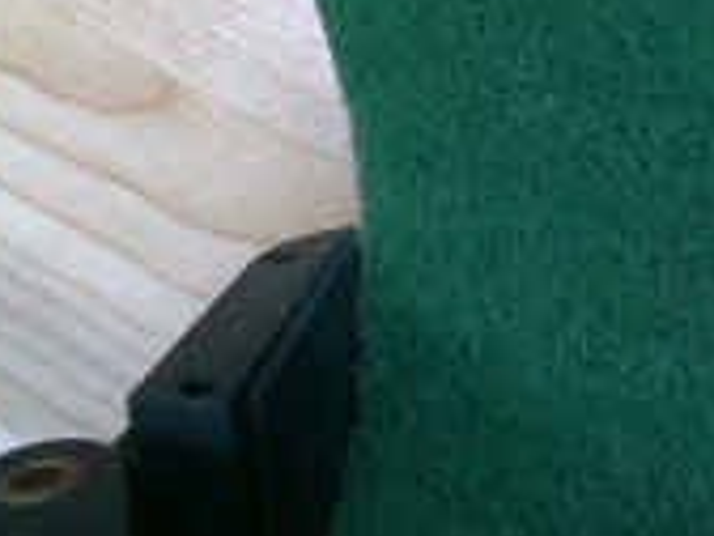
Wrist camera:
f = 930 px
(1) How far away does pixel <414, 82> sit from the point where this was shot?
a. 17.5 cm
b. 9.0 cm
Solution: b
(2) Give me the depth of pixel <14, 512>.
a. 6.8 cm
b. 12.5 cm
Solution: a
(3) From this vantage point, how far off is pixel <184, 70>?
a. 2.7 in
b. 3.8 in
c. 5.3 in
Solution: c
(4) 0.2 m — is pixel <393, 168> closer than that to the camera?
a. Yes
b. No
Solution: a
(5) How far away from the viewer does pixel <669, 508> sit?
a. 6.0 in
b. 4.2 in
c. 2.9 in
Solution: c
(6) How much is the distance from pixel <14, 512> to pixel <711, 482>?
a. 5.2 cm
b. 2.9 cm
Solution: a
